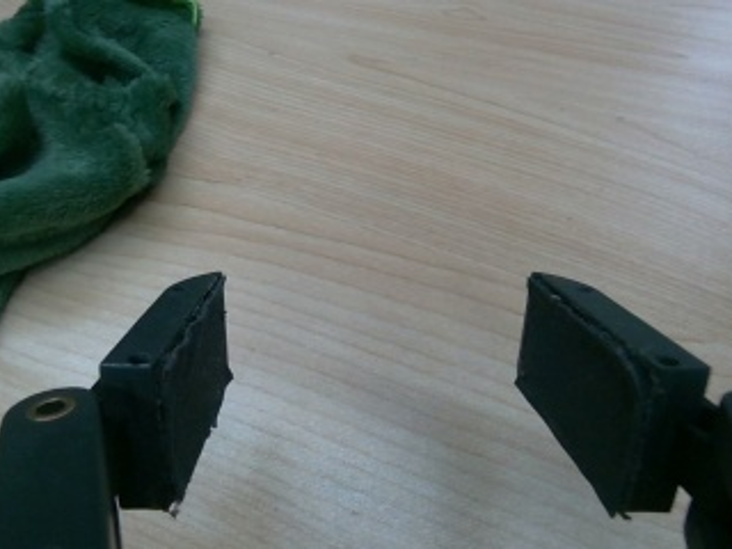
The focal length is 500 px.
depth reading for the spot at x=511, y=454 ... 5.1 in
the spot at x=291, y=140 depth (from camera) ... 7.6 in
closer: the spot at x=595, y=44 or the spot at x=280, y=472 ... The spot at x=280, y=472
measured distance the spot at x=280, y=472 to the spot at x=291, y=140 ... 4.9 in
